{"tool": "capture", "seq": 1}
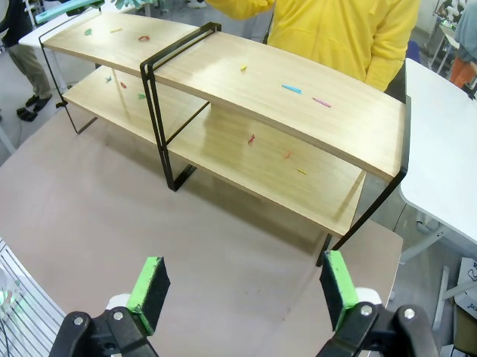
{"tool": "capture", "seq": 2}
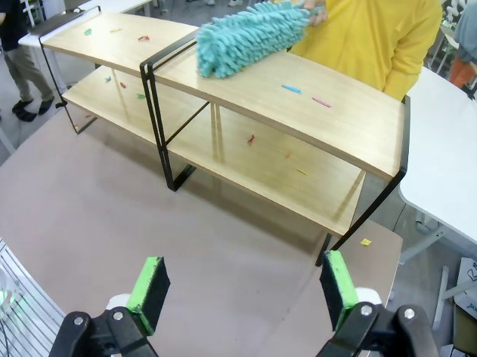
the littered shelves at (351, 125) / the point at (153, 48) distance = 14.7 inches
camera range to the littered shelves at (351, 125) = 14.3 inches
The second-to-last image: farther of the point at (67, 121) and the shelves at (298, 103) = the point at (67, 121)
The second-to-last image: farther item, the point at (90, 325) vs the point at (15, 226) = the point at (15, 226)
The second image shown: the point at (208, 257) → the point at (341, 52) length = 22.5 inches
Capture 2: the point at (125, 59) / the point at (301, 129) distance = 13.1 inches
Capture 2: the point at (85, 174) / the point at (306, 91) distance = 24.5 inches
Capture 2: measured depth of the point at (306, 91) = 15.8 inches
